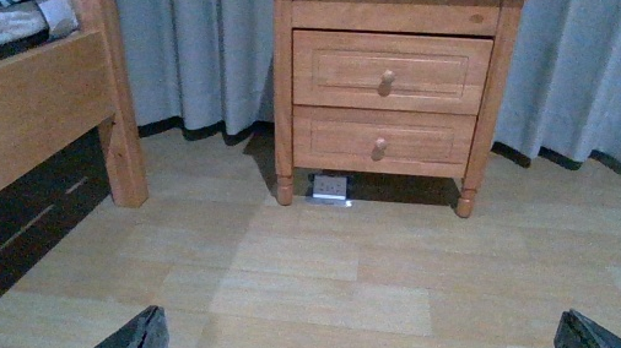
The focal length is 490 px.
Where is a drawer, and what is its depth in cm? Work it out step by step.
Location: (347, 70)
Endpoints: (294, 67), (485, 77)
Span in pixels = √((485 - 294)² + (77 - 67)²) = 191 px
Real span ≈ 35.5 cm
Distance from the camera = focal length · real span / span in pixels = 490 · 35.5 / 191 = 91.1 cm
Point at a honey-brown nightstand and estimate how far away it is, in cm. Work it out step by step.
Location: (392, 58)
Endpoints: (274, 77), (502, 93)
Span in pixels = √((502 - 274)² + (93 - 77)²) = 229 px
Real span ≈ 42.7 cm
Distance from the camera = focal length · real span / span in pixels = 490 · 42.7 / 229 = 91.4 cm
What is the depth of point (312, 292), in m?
0.891
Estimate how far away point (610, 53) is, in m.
1.093
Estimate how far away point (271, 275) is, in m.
0.931
